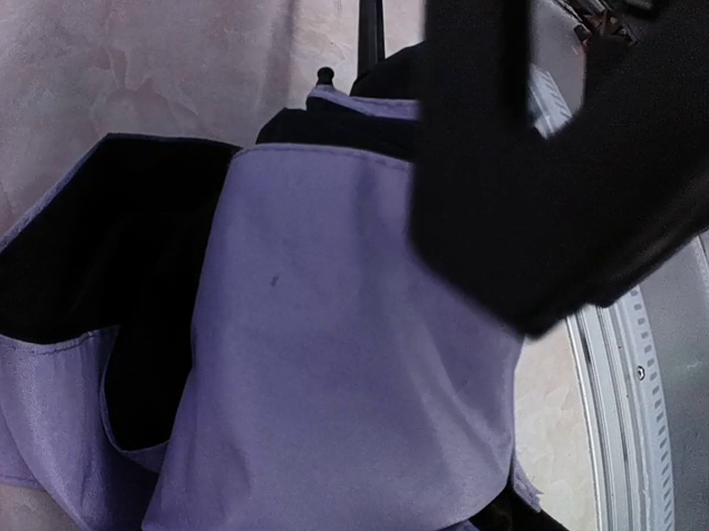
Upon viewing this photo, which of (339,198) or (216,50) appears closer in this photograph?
(339,198)

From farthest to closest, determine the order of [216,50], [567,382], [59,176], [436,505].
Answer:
1. [567,382]
2. [216,50]
3. [59,176]
4. [436,505]

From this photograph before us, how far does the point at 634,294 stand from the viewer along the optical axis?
0.828ft

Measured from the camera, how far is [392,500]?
48 mm

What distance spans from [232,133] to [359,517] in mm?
129

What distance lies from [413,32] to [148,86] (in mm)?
178

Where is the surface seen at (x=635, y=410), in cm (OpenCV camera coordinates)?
(19.1, 9.8, 20.7)

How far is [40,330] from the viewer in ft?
0.209

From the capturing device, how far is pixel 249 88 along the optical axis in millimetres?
145

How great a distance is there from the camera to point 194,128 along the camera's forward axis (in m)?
0.127

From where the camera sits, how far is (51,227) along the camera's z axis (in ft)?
0.242

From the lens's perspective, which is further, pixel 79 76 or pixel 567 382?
pixel 567 382

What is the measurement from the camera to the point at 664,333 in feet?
0.877

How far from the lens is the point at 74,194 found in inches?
3.21

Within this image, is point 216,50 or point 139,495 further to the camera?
point 216,50

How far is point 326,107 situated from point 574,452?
19.6 cm

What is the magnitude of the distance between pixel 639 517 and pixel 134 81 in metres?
0.372

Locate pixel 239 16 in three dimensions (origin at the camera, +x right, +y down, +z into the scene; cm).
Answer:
(-5.5, -12.0, 15.7)

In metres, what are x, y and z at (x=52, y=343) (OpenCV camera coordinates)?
(-0.064, 0.016, 0.065)

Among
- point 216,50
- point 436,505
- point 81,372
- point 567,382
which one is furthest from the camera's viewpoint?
point 567,382

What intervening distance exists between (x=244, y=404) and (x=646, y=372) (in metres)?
0.295

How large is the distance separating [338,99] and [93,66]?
110 millimetres

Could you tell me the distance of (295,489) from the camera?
0.048 meters
